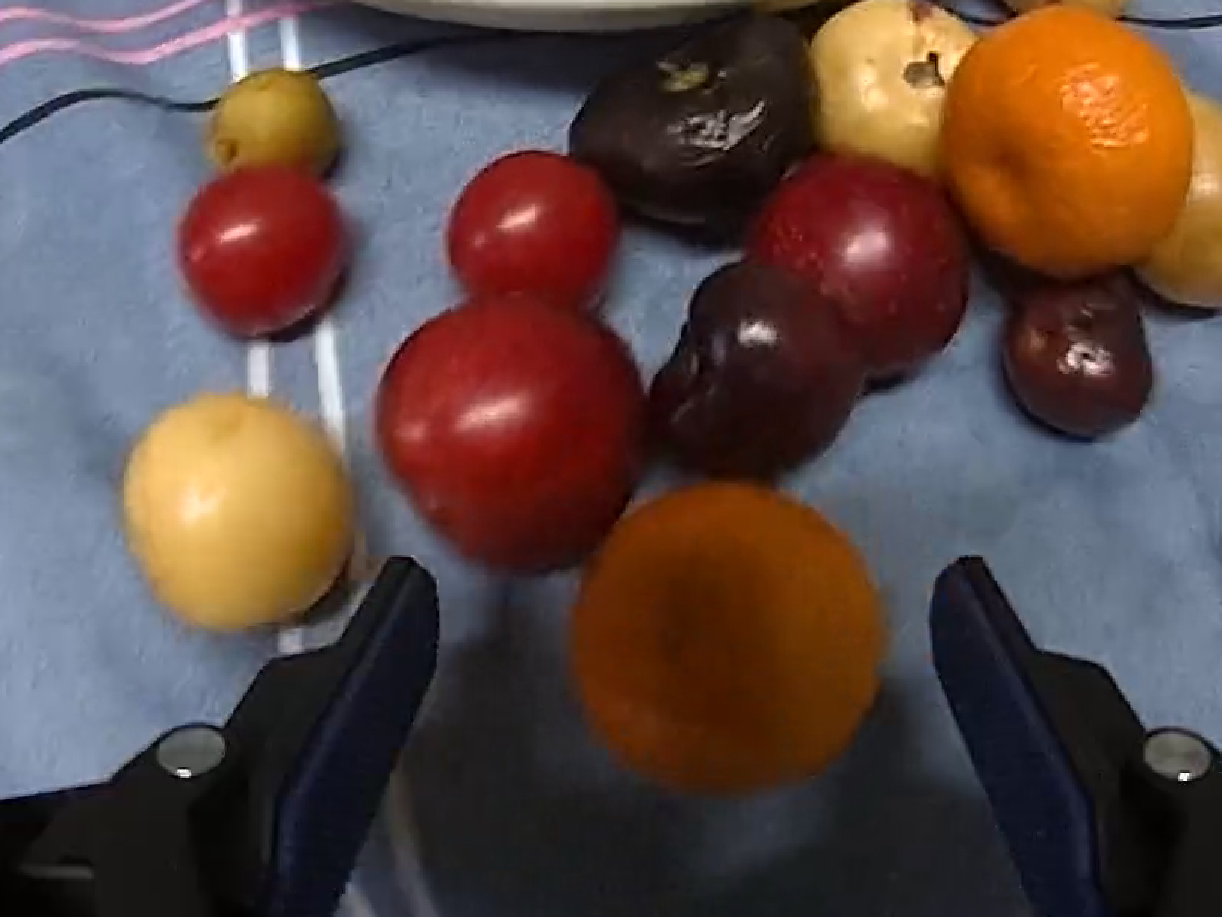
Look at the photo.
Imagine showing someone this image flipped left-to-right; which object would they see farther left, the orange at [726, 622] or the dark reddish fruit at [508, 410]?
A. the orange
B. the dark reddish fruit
A
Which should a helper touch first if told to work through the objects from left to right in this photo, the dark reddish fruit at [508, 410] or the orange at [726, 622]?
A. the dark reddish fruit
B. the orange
A
